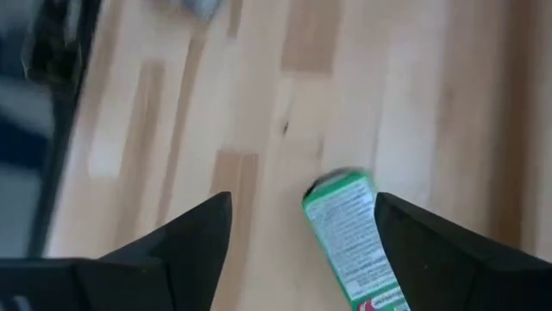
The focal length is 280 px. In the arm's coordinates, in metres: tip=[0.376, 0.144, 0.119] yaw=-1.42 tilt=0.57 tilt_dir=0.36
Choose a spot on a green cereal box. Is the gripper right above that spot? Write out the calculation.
Green cereal box: at (340, 197)
Where the gripper would land: (308, 206)
Gap right in the picture ≈ 0.017 m
Gap up in the picture ≈ 0.006 m
Picture right, in the arm's axes = (cos(yaw), sin(yaw)) = (cos(-1.42), sin(-1.42)) = (0.150, -0.989)
Picture up, in the arm's axes = (-sin(yaw), cos(yaw)) = (0.989, 0.150)
Move = gap right × picture right + gap up × picture up = 0.017 × (0.150, -0.989) + 0.006 × (0.989, 0.150) = (0.008, -0.016) m
Target = tip + move = (0.376, 0.144) + (0.008, -0.016) = (0.384, 0.128) m
Distance to move = √(0.008² + (-0.016)²) = 0.018 m
Lined up (within 0.02 m)? 0.018 < 0.02, so yes
